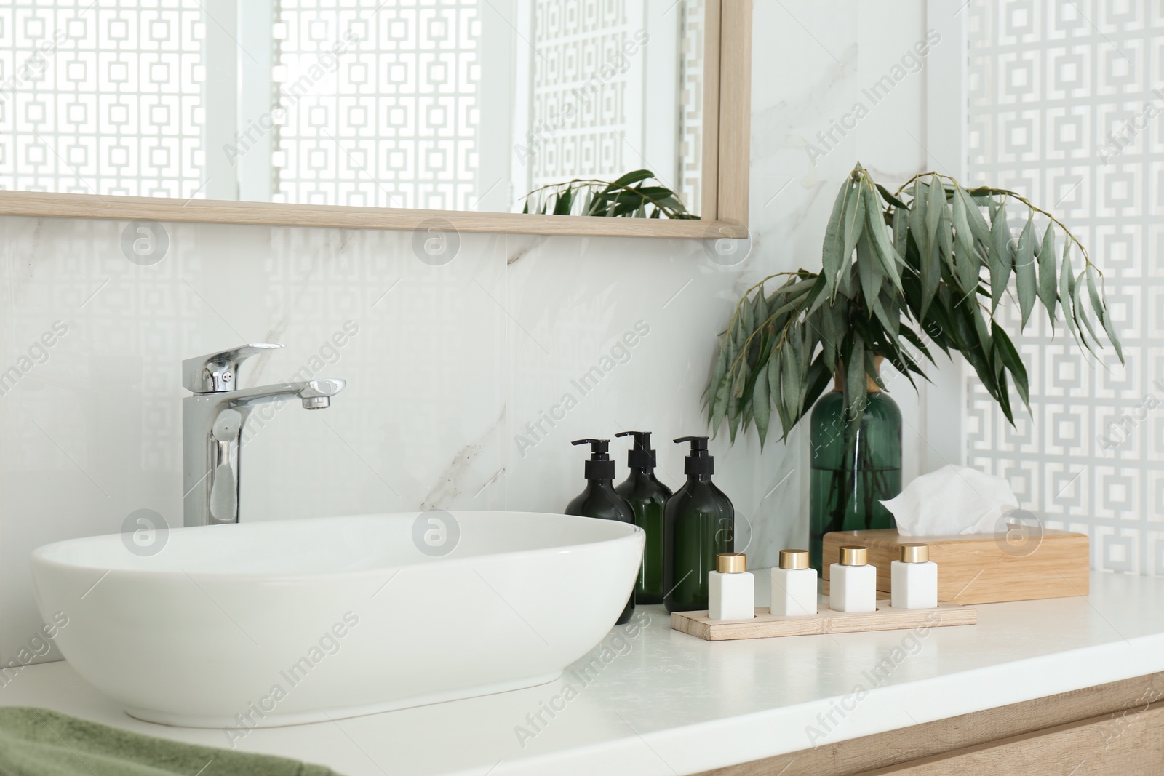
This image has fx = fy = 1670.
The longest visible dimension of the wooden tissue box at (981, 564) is 0.3 meters.
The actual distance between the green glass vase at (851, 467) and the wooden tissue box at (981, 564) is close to 0.2 meters.
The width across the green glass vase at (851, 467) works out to 0.1 meters.
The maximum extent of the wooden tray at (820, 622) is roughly 0.3 meters.
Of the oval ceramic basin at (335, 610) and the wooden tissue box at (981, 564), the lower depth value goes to the oval ceramic basin.
